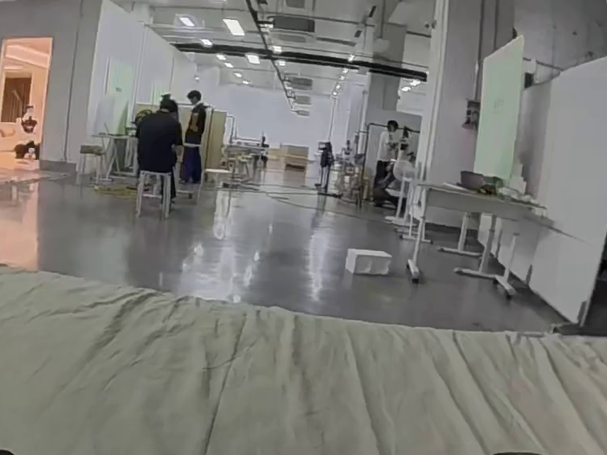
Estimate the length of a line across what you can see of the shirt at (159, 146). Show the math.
Real size ≈ 60.2 cm
Edges: (159, 110), (159, 172)
Apparent size = 172 − 110 = 62 px
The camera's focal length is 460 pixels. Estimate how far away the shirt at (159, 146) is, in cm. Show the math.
Distance from the camera = focal length × real size ÷ apparent size = 460 × 60.2 ÷ 62 = 446.6 cm
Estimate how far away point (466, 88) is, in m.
5.374
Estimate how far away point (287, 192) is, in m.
6.921
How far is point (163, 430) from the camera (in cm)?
52.9
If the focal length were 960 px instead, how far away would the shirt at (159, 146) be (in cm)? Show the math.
Distance from the camera = focal length × real size ÷ apparent size = 960 × 60.2 ÷ 62 = 932.1 cm
